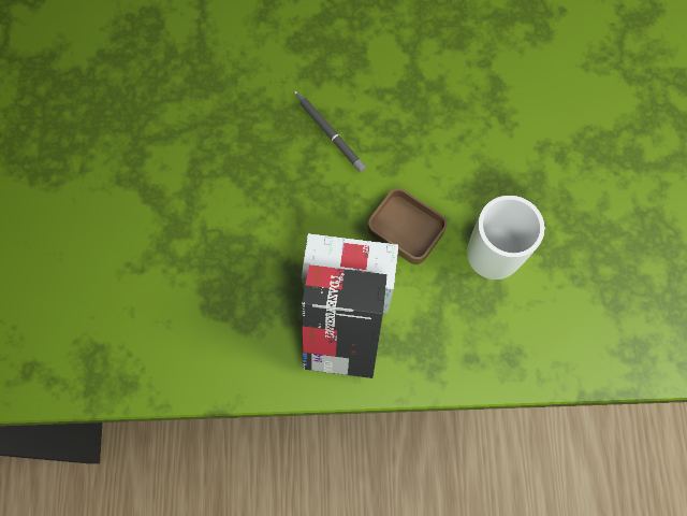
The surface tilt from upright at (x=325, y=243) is 90°.
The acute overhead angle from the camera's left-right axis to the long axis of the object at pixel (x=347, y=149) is 52°.
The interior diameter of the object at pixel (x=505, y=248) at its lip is 5.5 centimetres.
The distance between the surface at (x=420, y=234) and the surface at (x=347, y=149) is 12.7 centimetres.
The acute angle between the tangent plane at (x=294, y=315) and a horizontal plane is 0°.
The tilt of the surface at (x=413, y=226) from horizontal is 0°.
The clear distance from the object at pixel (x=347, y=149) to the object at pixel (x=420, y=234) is 4.3 centimetres.
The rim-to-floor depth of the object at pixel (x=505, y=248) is 7.7 centimetres.
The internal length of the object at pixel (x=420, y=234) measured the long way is 6.8 centimetres.
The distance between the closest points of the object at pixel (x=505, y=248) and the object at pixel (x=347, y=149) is 14.0 centimetres.
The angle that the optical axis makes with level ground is 72°.
